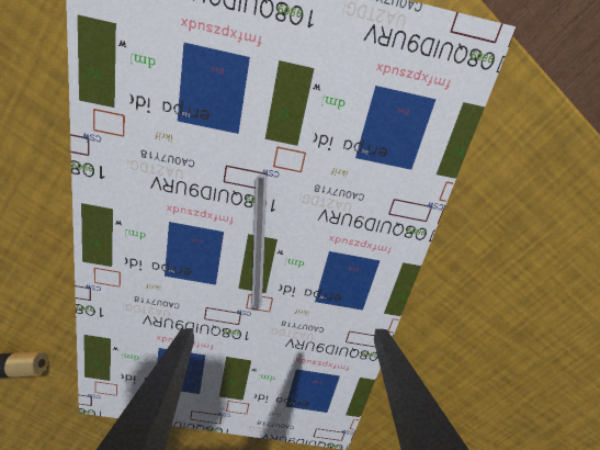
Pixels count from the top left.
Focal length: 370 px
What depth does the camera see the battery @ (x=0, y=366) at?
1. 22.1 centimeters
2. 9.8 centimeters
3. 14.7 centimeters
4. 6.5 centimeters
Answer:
1. 22.1 centimeters
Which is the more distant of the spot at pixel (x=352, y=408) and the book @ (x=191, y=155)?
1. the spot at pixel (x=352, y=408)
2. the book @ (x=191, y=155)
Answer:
1. the spot at pixel (x=352, y=408)
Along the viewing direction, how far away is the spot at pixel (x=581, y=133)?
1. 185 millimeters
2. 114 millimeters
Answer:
1. 185 millimeters
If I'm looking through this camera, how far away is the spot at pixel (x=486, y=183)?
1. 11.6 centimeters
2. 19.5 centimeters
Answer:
2. 19.5 centimeters
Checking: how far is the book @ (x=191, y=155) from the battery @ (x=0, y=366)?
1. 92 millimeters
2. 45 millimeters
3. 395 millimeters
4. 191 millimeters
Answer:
4. 191 millimeters
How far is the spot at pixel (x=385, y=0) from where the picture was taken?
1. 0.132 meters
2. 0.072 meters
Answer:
1. 0.132 meters
